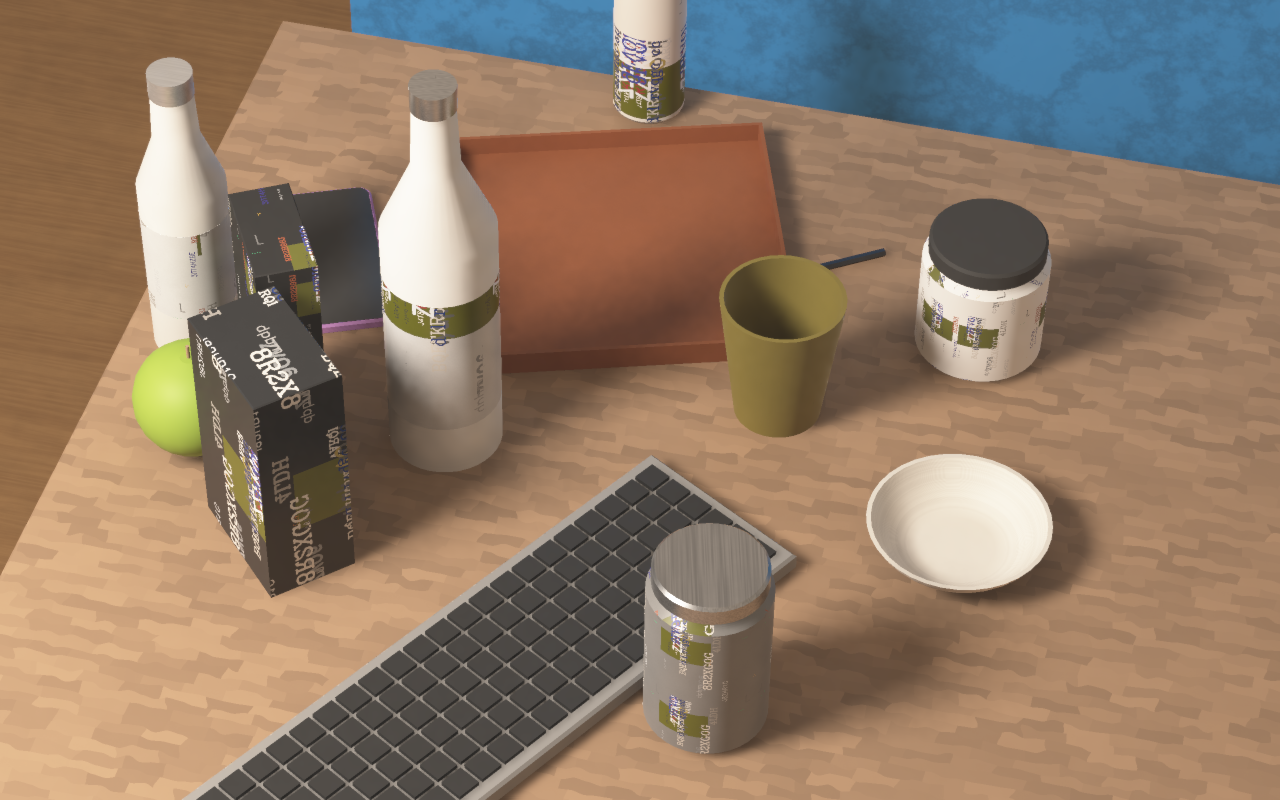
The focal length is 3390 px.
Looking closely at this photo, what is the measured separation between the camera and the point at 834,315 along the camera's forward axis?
2249 mm

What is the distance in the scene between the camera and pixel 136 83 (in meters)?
3.903

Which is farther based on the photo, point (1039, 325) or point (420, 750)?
point (1039, 325)

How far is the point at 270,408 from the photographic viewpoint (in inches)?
80.92

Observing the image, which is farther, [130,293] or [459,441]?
[130,293]

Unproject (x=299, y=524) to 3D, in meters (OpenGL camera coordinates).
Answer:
(-0.215, -0.079, -2.137)

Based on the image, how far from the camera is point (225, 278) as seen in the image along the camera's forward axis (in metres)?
2.286

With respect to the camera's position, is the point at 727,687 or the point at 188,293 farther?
the point at 188,293

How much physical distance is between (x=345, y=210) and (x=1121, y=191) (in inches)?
22.12

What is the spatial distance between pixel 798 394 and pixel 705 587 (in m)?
0.277

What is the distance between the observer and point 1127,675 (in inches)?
83.94

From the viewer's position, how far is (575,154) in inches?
97.50

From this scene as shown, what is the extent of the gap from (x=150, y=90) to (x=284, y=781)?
46.2 cm

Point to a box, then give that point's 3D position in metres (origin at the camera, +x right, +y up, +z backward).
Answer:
(273,440), at (-0.225, -0.025, -2.075)

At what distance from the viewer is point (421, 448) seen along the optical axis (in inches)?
88.13

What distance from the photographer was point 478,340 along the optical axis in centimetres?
217.8

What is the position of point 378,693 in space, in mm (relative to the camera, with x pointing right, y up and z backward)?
(-162, -181, -2093)

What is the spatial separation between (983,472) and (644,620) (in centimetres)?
30.0
